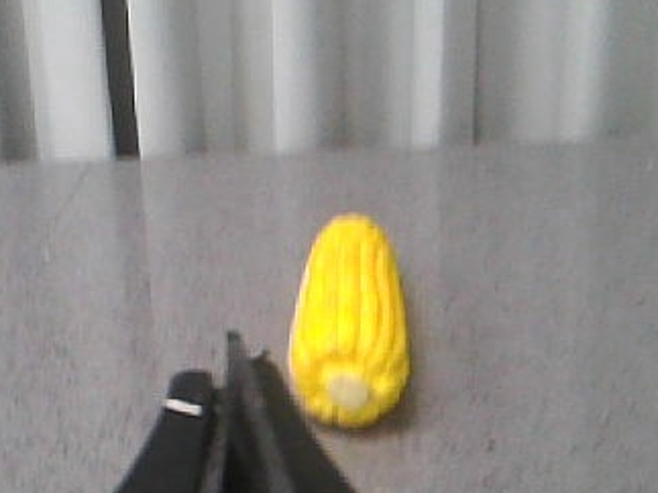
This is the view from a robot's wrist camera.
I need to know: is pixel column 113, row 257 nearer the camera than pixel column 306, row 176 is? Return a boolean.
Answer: True
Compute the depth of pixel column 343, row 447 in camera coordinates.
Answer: Approximately 423 millimetres
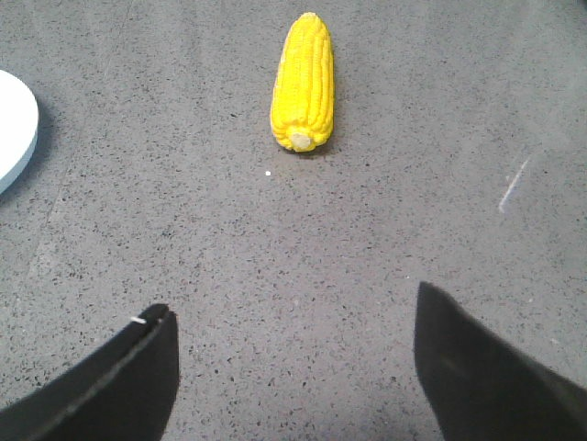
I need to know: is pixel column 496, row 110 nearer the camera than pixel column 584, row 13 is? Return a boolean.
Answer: True
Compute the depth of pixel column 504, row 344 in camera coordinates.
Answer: Approximately 89 millimetres
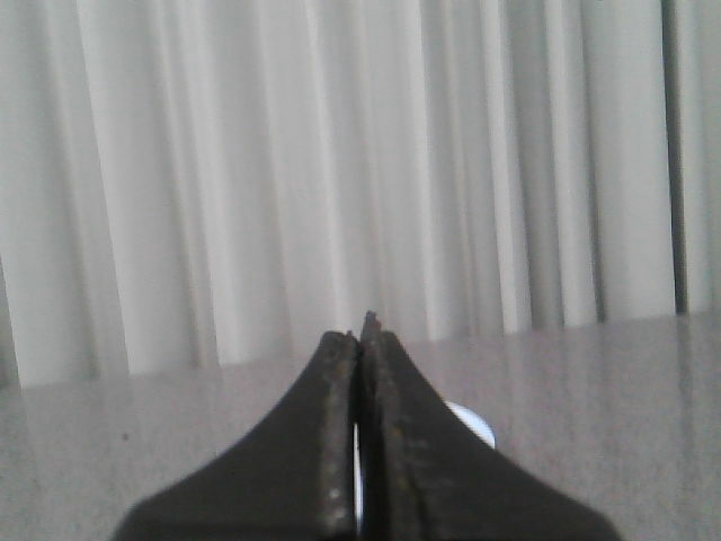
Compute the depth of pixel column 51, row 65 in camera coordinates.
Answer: Approximately 765 millimetres
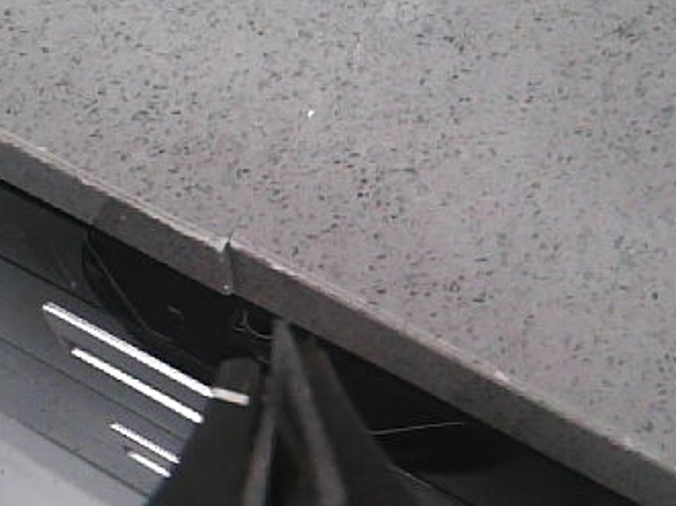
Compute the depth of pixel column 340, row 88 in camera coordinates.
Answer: Approximately 366 millimetres
